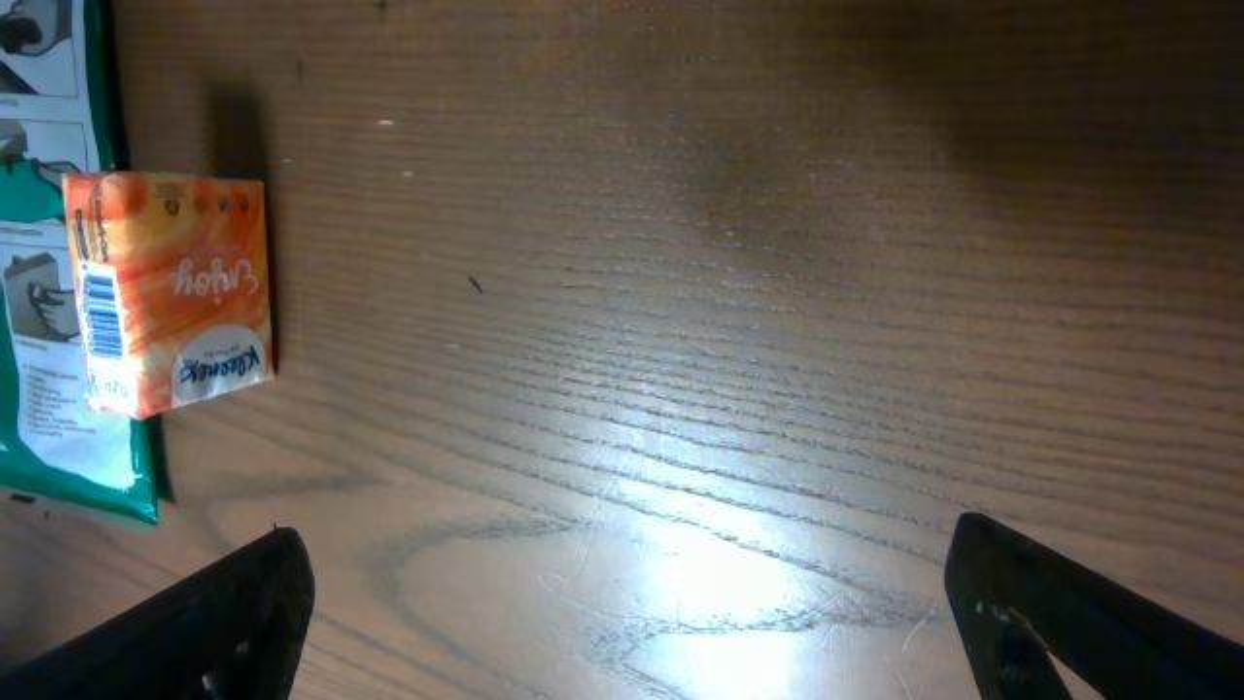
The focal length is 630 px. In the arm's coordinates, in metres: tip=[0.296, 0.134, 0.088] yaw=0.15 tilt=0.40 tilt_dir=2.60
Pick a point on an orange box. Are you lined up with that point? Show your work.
Orange box: at (166, 230)
Going straight down, the gripper lands at: (720, 408)
Offset right in the image: about -0.166 m
Offset up in the image: about 0.051 m
Image right, in the arm's axes = (cos(yaw), sin(yaw)) = (cos(0.15), sin(0.15)) = (0.989, 0.149)
Image up, in the arm's axes = (-sin(yaw), cos(yaw)) = (-0.149, 0.989)
Move = offset right * image right + offset up * image up = -0.166 * (0.989, 0.149) + 0.051 * (-0.149, 0.989) = (-0.172, 0.026) m
Target = tip + move = (0.296, 0.134) + (-0.172, 0.026) = (0.124, 0.160) m
Distance to move = sqrt((-0.172)^2 + 0.026^2) = 0.174 m
Lined up (within 0.02 m)? 0.174 >= 0.02, so no
